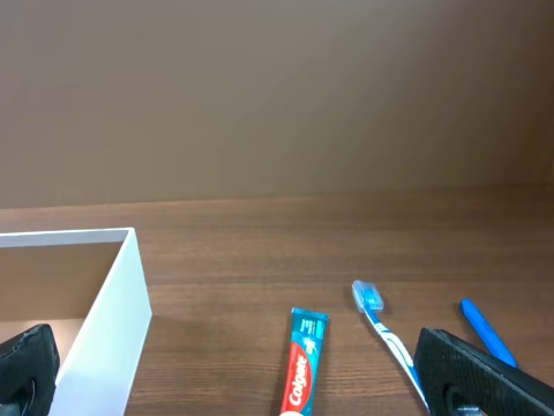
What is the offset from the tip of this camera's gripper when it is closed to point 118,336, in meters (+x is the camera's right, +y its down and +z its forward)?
(-0.115, 0.065, 0.186)

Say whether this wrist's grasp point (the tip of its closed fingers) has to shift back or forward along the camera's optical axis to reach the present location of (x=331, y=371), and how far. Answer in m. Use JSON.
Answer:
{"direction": "forward", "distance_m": 0.219}

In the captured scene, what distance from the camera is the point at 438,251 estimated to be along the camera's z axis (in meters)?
0.480

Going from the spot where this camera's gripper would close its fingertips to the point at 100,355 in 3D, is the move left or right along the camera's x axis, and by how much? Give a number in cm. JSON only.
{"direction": "left", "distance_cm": 11.2}

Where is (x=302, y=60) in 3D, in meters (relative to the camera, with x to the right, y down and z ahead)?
(0.036, -0.211, 0.541)

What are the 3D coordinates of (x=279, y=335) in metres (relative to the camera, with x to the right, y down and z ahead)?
(0.002, 0.118, 0.349)

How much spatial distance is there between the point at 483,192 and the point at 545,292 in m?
0.266

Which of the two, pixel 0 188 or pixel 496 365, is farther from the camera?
pixel 0 188

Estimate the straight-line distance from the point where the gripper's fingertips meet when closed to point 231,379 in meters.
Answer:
0.236

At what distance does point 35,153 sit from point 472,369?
0.651 meters

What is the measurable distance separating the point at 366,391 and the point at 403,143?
425 mm

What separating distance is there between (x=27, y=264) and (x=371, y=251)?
381 millimetres

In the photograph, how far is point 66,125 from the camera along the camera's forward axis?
545 millimetres

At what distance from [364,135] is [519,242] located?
0.837 ft

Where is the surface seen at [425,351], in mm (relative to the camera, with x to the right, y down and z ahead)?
(36, 35, 95)

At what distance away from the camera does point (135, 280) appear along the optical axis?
0.314 meters

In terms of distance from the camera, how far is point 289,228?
532 mm

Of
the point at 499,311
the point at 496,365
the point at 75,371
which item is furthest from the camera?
the point at 499,311

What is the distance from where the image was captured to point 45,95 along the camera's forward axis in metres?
0.521

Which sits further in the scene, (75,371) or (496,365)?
(75,371)

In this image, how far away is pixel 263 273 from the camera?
43.7 cm

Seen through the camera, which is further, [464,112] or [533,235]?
[464,112]

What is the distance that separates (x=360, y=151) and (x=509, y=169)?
259 millimetres

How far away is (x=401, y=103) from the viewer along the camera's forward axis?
586 millimetres

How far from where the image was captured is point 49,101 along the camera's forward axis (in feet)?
1.723

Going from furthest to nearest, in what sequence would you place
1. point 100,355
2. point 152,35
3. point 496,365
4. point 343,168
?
point 343,168 → point 152,35 → point 100,355 → point 496,365

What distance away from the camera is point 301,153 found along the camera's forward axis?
0.607 meters
